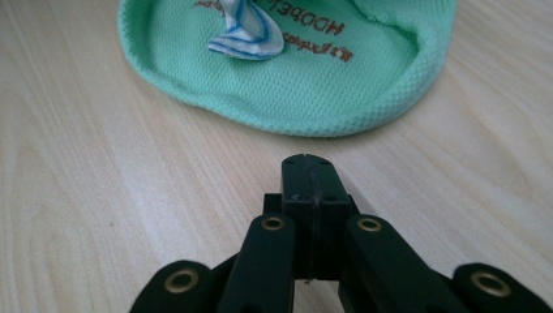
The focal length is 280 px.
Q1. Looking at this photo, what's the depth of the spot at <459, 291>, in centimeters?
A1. About 5.2 centimeters from the camera.

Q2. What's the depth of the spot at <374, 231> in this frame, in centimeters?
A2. Somewhere near 6.5 centimeters.

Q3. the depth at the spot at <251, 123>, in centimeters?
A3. Maybe 12.5 centimeters.

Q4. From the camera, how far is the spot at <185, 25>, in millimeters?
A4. Somewhere near 152 millimeters.

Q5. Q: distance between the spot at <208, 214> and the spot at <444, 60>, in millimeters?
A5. The distance is about 128 millimeters.

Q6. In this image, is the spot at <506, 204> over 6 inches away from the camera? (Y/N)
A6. N

